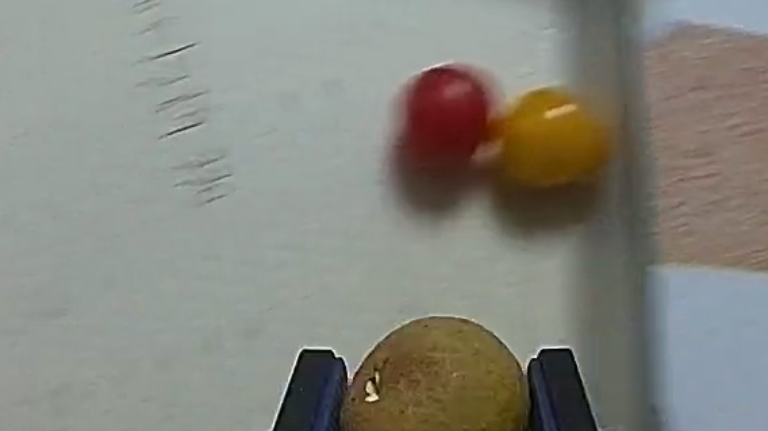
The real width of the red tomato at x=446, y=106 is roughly 2 centimeters.
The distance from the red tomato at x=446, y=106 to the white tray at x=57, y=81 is 9 centimeters.
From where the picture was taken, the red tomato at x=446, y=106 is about 17 centimeters away.
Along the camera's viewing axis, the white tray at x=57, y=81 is 18 centimeters out.
